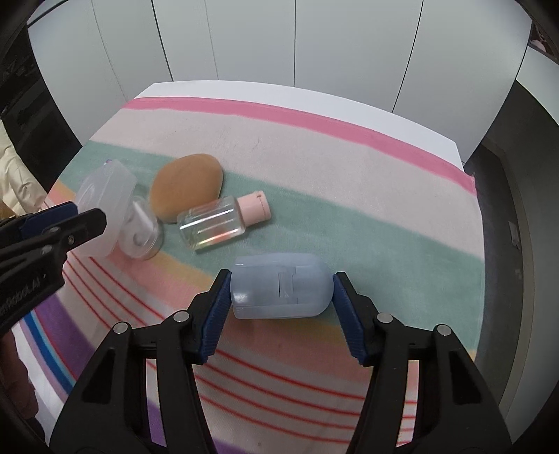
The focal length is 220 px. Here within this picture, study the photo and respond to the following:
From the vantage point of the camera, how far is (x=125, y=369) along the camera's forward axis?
40 mm

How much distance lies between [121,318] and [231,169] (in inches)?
6.09

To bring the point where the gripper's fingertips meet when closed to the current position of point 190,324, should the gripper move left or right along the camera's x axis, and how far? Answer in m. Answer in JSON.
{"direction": "left", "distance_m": 0.036}

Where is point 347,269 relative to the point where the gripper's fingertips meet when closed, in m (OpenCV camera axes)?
(0.044, -0.003, 0.008)

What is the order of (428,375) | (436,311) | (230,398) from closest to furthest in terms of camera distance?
(428,375)
(230,398)
(436,311)

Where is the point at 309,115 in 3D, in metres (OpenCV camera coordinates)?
(0.032, -0.116, 0.220)

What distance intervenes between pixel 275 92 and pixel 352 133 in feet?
0.395

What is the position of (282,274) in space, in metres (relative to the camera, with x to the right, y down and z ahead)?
(0.001, 0.029, 0.112)

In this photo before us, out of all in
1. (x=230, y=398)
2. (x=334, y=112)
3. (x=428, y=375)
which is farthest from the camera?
(x=334, y=112)

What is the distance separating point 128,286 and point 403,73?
38.09 inches

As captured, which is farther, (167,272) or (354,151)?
(354,151)

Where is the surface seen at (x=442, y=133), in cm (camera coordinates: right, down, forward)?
(70.6, -37.6, 68.8)

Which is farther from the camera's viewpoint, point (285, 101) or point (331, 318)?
point (285, 101)

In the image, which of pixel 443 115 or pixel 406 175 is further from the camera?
pixel 443 115

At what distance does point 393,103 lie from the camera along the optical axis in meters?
0.719

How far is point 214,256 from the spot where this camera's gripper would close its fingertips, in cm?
5.0

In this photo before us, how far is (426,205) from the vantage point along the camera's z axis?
16.1 centimetres

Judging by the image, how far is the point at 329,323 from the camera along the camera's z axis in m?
0.120

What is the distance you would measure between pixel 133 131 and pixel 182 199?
0.181 m

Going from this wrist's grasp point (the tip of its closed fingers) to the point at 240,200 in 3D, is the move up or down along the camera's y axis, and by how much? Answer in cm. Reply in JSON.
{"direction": "up", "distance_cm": 4.9}

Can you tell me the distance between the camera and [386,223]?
0.502ft

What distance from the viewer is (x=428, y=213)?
15.6cm

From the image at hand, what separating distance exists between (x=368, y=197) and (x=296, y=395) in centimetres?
15.4

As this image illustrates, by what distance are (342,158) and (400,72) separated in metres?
0.767

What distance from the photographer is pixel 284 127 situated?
0.686 feet

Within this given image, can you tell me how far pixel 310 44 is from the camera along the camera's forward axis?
663 mm

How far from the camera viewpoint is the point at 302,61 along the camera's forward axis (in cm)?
74.9
